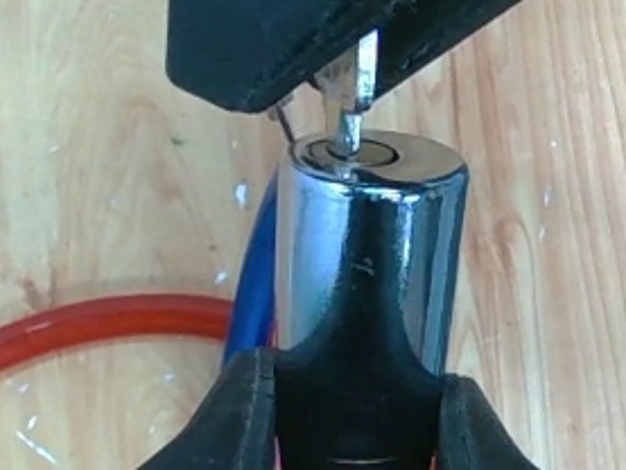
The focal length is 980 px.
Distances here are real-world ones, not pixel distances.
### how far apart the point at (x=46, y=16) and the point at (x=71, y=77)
~2.1 centimetres.

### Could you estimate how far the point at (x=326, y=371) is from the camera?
~12.4 centimetres.

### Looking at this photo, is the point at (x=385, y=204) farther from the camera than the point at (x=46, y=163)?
No.

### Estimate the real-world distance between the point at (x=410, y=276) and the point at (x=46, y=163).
~21.6 centimetres.

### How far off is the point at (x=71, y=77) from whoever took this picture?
~31.3 centimetres.

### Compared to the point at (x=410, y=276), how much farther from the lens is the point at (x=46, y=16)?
~19.5 centimetres.

